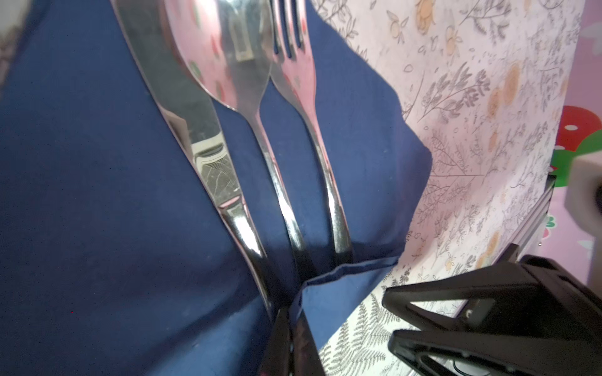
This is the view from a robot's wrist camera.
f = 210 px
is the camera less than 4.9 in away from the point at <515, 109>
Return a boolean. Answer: False
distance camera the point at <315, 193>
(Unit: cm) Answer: 11 cm
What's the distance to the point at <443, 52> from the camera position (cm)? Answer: 15 cm
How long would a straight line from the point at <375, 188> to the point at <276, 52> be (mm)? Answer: 89 mm
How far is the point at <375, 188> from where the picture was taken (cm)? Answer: 13 cm
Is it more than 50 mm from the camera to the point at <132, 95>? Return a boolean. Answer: True
